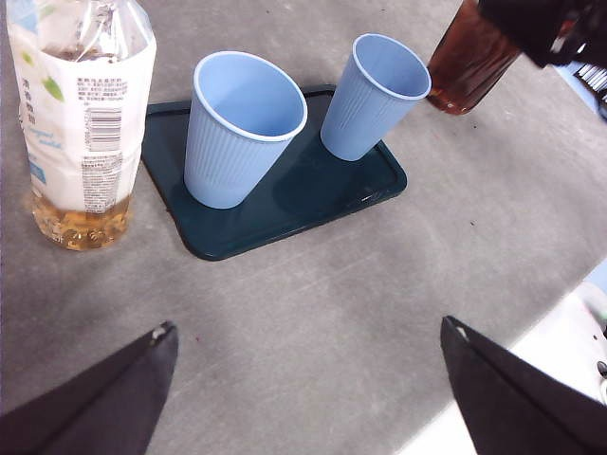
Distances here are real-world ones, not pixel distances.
Question: Say how far the spot at pixel (x=292, y=240) is from the spot at pixel (x=328, y=318).
Answer: 7.9 cm

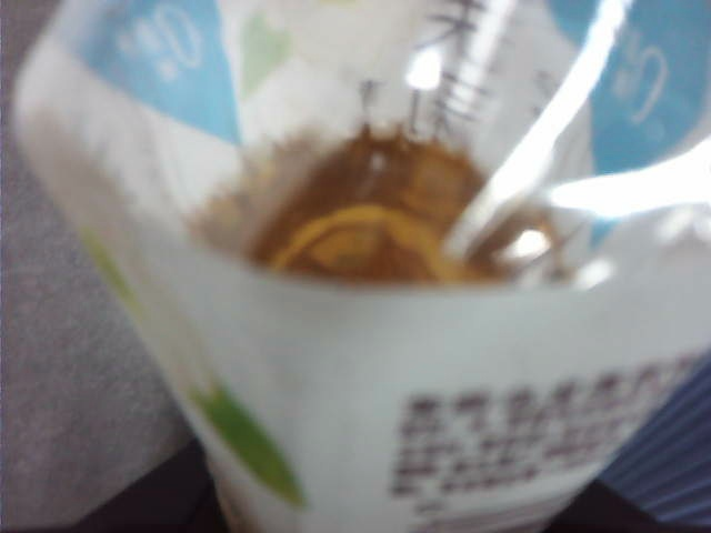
Question: Say how far the spot at pixel (x=250, y=446) is from the spot at pixel (x=229, y=423).
Answer: 12.9 cm

